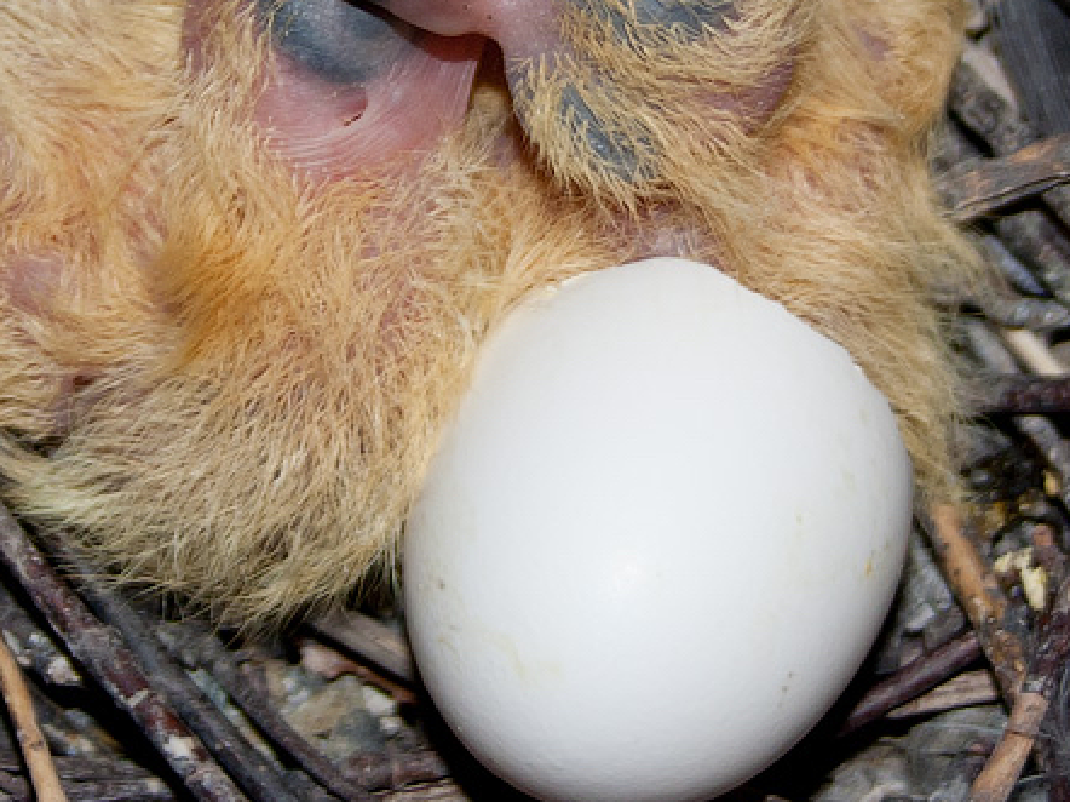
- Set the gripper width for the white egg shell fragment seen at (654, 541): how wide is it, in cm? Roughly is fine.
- 3 centimeters
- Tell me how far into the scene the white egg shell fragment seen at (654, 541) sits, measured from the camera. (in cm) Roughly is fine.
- 11 centimeters
